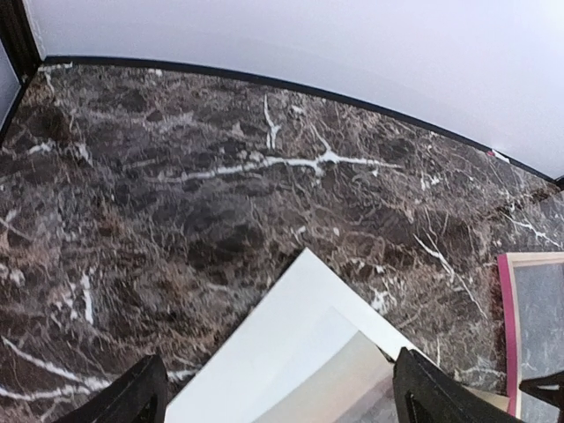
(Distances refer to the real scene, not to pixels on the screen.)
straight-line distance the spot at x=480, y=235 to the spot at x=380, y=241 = 19 cm
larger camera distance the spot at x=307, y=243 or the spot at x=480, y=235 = the spot at x=480, y=235
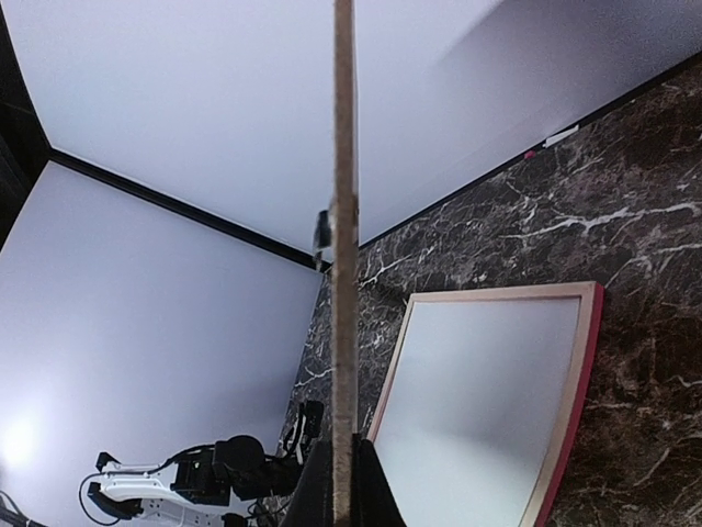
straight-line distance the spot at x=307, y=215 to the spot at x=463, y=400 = 60 cm
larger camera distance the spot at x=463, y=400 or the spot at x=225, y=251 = the spot at x=225, y=251
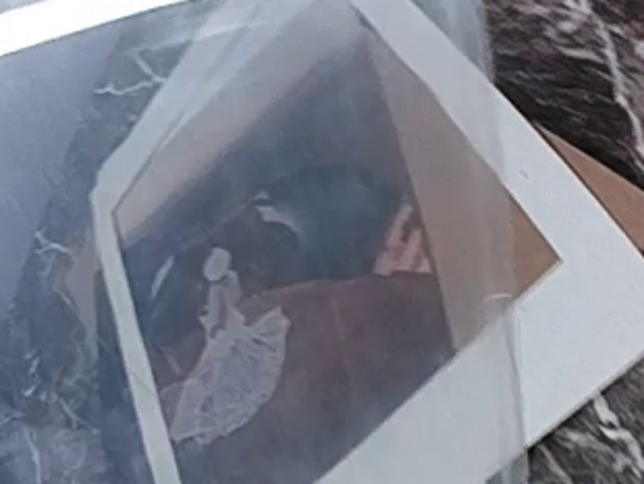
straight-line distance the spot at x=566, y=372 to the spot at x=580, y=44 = 14 cm
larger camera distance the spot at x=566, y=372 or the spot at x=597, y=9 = the spot at x=597, y=9
